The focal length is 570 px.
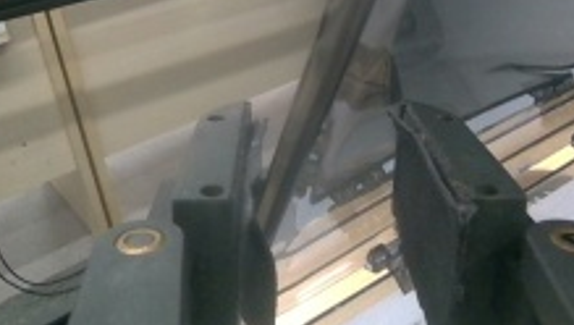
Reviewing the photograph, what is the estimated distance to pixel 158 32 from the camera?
1339mm

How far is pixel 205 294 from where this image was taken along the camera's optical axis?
0.258ft

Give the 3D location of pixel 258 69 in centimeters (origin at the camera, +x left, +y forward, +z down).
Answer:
(8.0, 154.4, -25.6)

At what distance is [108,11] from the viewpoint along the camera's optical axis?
1250mm

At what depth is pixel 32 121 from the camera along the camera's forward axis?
1.224m

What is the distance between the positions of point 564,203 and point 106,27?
1.209 m

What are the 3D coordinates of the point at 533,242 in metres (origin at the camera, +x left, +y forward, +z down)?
(-0.029, 0.069, 0.009)

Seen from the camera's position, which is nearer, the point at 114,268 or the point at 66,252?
the point at 114,268

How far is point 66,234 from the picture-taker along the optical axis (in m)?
1.529

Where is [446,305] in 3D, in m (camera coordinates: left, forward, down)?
(-0.022, 0.080, 0.019)

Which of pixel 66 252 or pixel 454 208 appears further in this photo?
pixel 66 252

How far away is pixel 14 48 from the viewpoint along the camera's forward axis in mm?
1141

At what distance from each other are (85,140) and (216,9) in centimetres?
45.2

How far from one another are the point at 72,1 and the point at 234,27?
64.2 cm

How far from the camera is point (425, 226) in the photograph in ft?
0.283

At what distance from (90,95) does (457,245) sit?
1323 millimetres

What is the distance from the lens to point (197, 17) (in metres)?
1.382

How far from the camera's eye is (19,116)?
1.200m

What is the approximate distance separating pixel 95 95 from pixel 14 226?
531 mm

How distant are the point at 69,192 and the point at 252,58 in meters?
0.617
